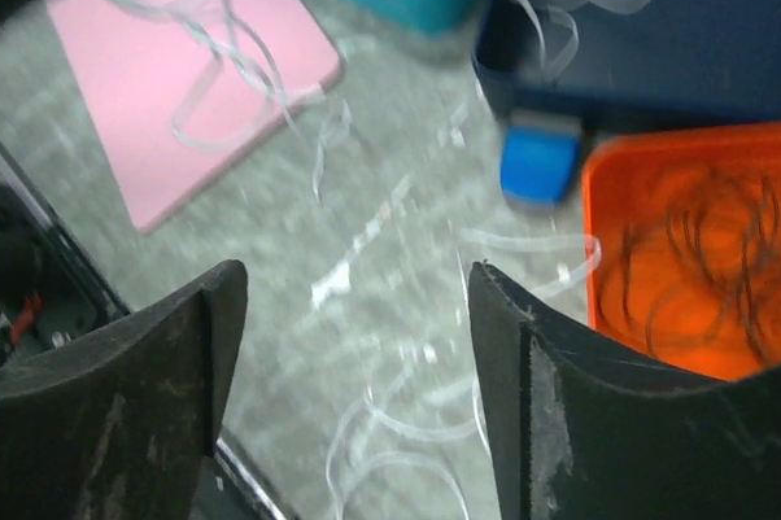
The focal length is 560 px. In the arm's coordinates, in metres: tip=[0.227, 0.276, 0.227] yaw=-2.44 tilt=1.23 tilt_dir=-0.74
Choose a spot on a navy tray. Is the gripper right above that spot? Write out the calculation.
Navy tray: pixel (737, 49)
Where the gripper would land: (497, 345)
Gap right in the picture ~ 0.155 m
Gap up in the picture ~ 0.163 m
Picture right, in the arm's axes = (cos(yaw), sin(yaw)) = (cos(-2.44), sin(-2.44)) = (-0.764, -0.645)
Picture up, in the arm's axes = (-sin(yaw), cos(yaw)) = (0.645, -0.764)
Move = gap right * picture right + gap up * picture up = 0.155 * (-0.764, -0.645) + 0.163 * (0.645, -0.764) = (-0.013, -0.225) m
Target = tip + move = (0.227, 0.276) + (-0.013, -0.225) = (0.214, 0.051) m
Distance to move = sqrt((-0.013)**2 + (-0.225)**2) = 0.225 m
Lined up (within 0.02 m)? 0.225 >= 0.02, so no
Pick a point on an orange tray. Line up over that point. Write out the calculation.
Orange tray: pixel (759, 209)
Where the gripper would land: (497, 345)
Gap right in the picture ~ 0.147 m
Gap up in the picture ~ 0.066 m
Picture right, in the arm's axes = (cos(yaw), sin(yaw)) = (cos(-2.44), sin(-2.44)) = (-0.764, -0.645)
Picture up, in the arm's axes = (-sin(yaw), cos(yaw)) = (0.645, -0.764)
Move = gap right * picture right + gap up * picture up = 0.147 * (-0.764, -0.645) + 0.066 * (0.645, -0.764) = (-0.070, -0.145) m
Target = tip + move = (0.227, 0.276) + (-0.070, -0.145) = (0.157, 0.131) m
Distance to move = sqrt((-0.070)**2 + (-0.145)**2) = 0.161 m
Lined up before the move (within 0.02 m)? 0.161 >= 0.02, so no
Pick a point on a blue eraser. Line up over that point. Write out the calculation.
Blue eraser: pixel (539, 147)
Where the gripper would land: (497, 345)
Gap right in the picture ~ 0.037 m
Gap up in the picture ~ 0.112 m
Picture right, in the arm's axes = (cos(yaw), sin(yaw)) = (cos(-2.44), sin(-2.44)) = (-0.764, -0.645)
Picture up, in the arm's axes = (-sin(yaw), cos(yaw)) = (0.645, -0.764)
Move = gap right * picture right + gap up * picture up = 0.037 * (-0.764, -0.645) + 0.112 * (0.645, -0.764) = (0.044, -0.109) m
Target = tip + move = (0.227, 0.276) + (0.044, -0.109) = (0.271, 0.167) m
Distance to move = sqrt(0.044**2 + (-0.109)**2) = 0.118 m
Lined up before the move (within 0.02 m)? 0.118 >= 0.02, so no
